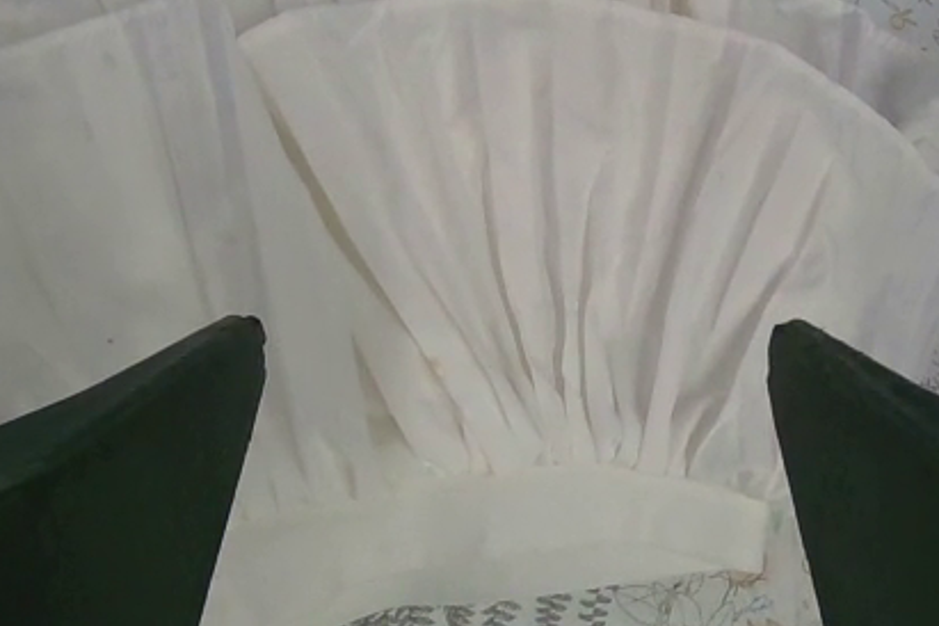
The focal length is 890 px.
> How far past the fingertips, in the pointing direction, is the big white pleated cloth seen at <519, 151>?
~152 millimetres
